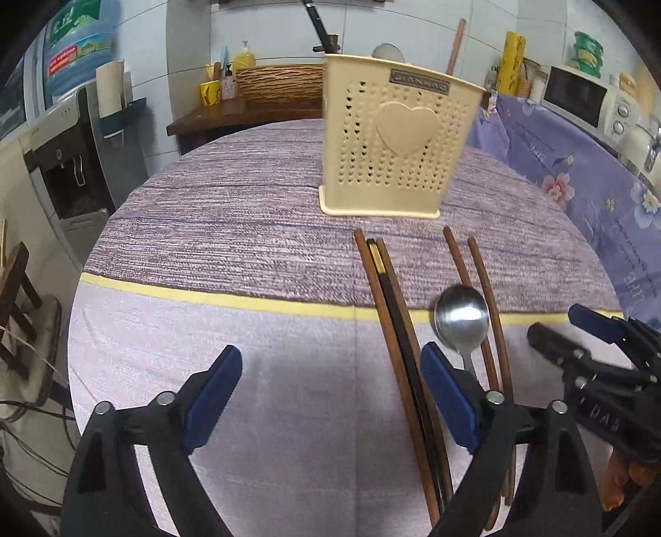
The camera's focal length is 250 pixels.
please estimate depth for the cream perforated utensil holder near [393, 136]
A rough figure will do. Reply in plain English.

Roughly 19cm.

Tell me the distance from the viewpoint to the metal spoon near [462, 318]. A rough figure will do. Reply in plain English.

The camera is 16cm from the metal spoon near [462, 318].

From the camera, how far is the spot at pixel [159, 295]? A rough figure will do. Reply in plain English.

The camera is 17cm from the spot at pixel [159, 295].

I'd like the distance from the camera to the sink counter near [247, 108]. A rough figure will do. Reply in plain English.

It's 65cm away.

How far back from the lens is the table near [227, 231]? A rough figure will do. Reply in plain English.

It's about 23cm away.

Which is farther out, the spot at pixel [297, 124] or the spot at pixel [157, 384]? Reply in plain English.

My answer is the spot at pixel [297, 124].

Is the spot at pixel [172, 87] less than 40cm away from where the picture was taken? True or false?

false

